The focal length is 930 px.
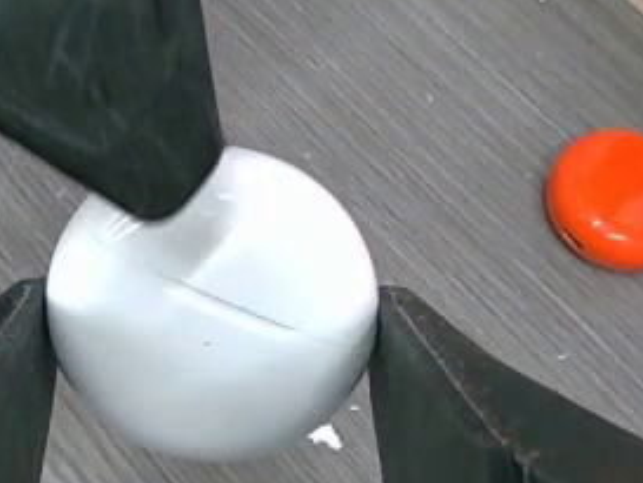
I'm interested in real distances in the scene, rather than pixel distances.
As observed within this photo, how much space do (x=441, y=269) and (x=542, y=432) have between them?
223mm

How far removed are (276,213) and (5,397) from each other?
0.142ft

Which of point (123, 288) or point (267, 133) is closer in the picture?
point (123, 288)

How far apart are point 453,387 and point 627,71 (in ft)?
0.95

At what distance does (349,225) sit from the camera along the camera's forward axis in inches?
5.32

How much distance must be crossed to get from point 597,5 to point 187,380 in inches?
11.68

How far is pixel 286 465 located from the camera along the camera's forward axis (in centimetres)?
27.7

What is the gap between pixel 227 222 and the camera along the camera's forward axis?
127mm

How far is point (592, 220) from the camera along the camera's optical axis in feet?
1.01

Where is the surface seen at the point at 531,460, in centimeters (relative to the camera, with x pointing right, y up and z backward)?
(1.7, -1.8, -8.1)

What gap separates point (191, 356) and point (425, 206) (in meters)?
0.20

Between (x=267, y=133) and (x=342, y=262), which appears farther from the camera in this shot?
(x=267, y=133)

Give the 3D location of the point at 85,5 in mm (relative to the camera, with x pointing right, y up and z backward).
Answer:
(-24, 24, -90)

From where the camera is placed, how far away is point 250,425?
0.438 feet

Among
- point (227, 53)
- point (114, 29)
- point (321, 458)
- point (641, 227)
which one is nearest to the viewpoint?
point (114, 29)

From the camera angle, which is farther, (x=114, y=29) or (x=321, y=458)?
(x=321, y=458)

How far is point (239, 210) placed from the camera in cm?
12.7

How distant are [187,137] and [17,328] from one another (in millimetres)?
41

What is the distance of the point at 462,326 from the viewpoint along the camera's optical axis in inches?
11.99

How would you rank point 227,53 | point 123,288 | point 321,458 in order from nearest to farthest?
point 123,288
point 321,458
point 227,53

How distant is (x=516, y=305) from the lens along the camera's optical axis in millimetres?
311

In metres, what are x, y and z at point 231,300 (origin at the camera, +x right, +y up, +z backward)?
(-0.012, -0.008, -0.126)

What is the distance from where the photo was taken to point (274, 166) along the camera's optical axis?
135 millimetres
